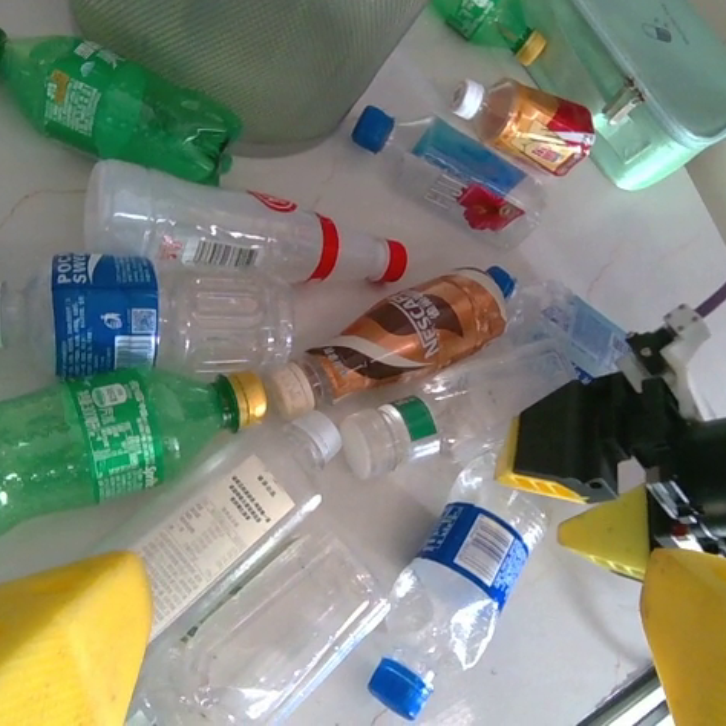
[request] Tell me where the green label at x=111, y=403 is, measured from the fingertips: x, y, z in cm, camera axes x forward, y left, z up.
[reply] (17.6, 12.5, 1.4)
[request] Quick one: the green bottle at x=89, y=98 relative to the gripper fingertips, in cm, axes x forward, y left, z up?
[reply] (23.6, 16.5, 17.8)
